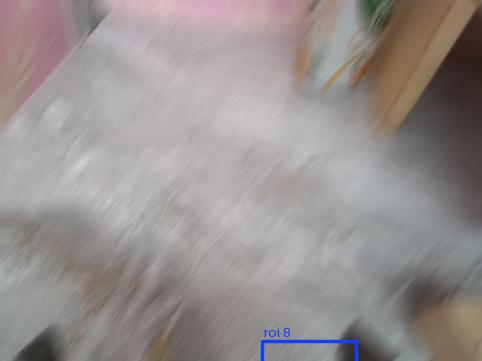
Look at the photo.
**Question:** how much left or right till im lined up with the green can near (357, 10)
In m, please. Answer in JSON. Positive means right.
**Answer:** {"right_m": 0.121}

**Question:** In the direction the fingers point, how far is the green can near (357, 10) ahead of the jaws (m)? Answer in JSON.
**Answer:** {"estimate_m": 0.189}

